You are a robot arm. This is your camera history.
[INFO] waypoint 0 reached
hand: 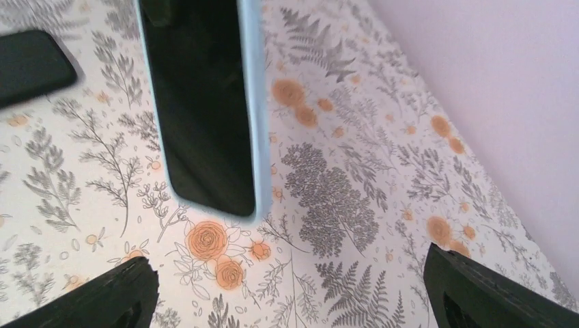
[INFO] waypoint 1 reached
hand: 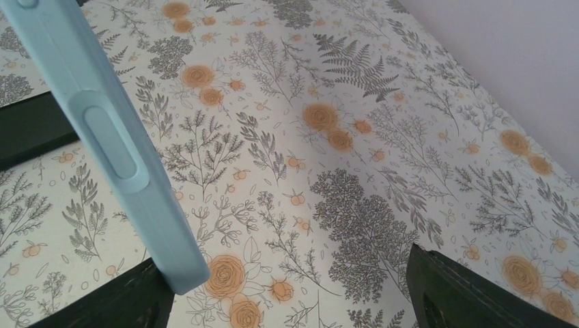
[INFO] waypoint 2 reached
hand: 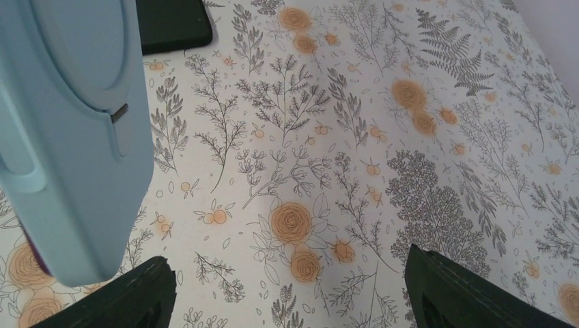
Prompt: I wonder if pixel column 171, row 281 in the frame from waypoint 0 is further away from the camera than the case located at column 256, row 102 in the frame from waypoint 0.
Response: yes

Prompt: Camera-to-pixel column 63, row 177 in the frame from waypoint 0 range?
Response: 27.7 centimetres

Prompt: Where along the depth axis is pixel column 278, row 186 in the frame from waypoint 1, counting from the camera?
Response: 32.6 centimetres

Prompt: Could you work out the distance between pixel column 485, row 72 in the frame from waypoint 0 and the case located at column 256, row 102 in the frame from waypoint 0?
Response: 45.0 centimetres

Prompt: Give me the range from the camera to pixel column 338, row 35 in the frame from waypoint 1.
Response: 46.2 centimetres

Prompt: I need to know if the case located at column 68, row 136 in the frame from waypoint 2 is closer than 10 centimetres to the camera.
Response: yes

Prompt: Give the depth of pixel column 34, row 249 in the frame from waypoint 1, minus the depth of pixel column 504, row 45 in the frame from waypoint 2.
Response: -16.6 centimetres

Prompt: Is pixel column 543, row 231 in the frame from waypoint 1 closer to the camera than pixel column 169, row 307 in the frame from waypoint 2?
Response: no

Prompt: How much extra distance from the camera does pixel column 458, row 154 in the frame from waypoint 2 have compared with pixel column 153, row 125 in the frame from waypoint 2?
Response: 5.8 centimetres

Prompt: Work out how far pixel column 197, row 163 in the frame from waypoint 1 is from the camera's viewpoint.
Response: 32.9 centimetres

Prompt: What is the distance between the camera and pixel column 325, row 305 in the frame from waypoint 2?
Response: 25.3 centimetres

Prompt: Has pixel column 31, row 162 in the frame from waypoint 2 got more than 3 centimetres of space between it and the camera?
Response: yes

